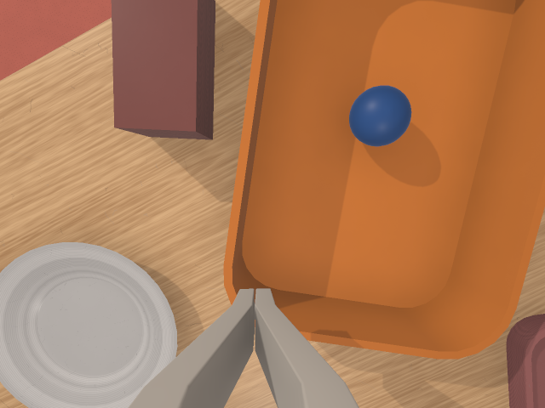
> What's the distance to the block at (163,67) from the camera position? Reply in plain English.
17.4 cm or so.
> Which one is closer up, the ball at (380,116) or the plate at (81,327)? Reply in plain English.
The ball sits closer.
> Could you tell me how far apart the plate at (81,327) and the bin at (404,206) really are? Reply in plain English.
My estimate is 30.1 cm.
> Estimate, in the real 3D scene, the distance from the ball at (380,116) to the block at (163,67). Reply in plain English.
Around 14.3 cm.
> What is the depth value of the point at (498,253)? Reply in plain English.
Roughly 19.6 cm from the viewpoint.
> What depth would a depth sensor at the camera report for the point at (103,347)? Reply in plain English.
The depth is 24.9 cm.
> distance camera the bin at (404,206)
Reply in plain English.
I'd estimate 23.5 cm.
> What's the camera's distance to the point at (161,319)? Reply in plain English.
The point at (161,319) sits about 23.5 cm away.
